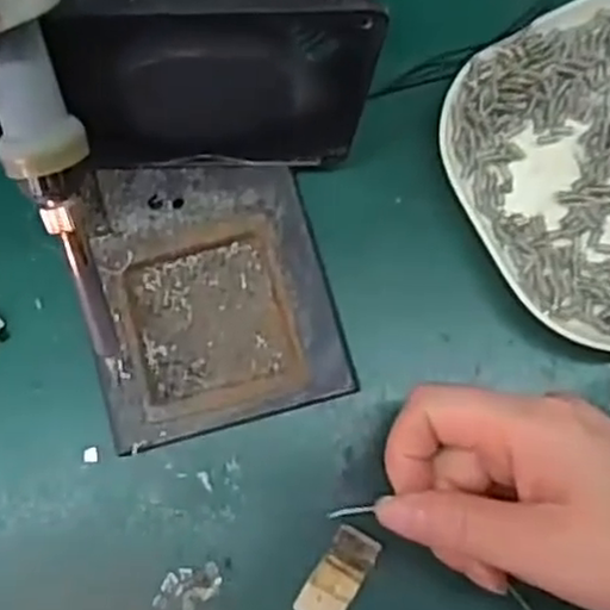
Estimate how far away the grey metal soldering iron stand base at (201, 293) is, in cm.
34.7
